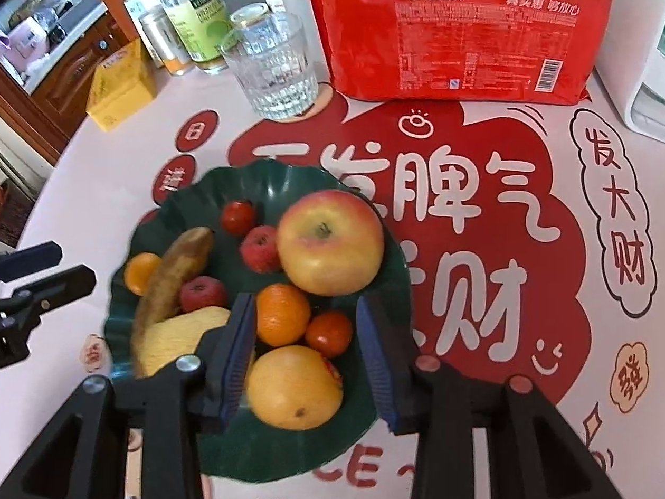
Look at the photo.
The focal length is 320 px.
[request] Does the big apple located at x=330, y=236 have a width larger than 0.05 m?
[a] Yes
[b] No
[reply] [a] Yes
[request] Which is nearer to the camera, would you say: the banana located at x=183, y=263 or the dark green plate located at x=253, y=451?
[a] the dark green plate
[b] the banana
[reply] [a] the dark green plate
